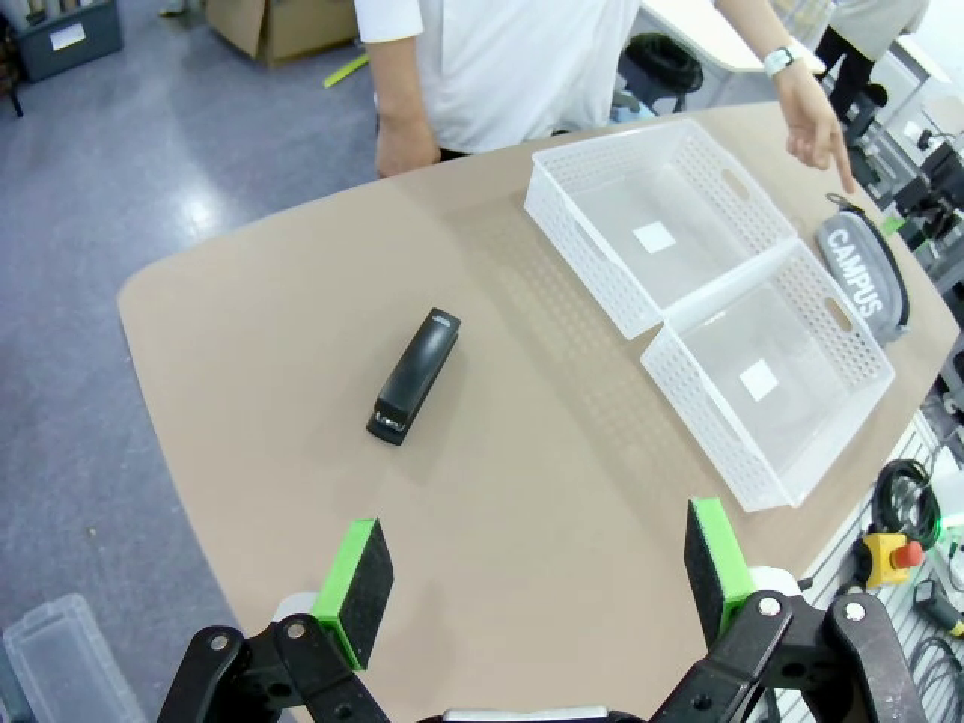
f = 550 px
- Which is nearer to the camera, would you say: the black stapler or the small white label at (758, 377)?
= black stapler
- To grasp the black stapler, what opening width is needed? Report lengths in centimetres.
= 3.2
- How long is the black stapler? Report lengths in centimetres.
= 11.6
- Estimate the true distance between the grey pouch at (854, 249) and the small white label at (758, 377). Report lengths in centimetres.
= 32.2
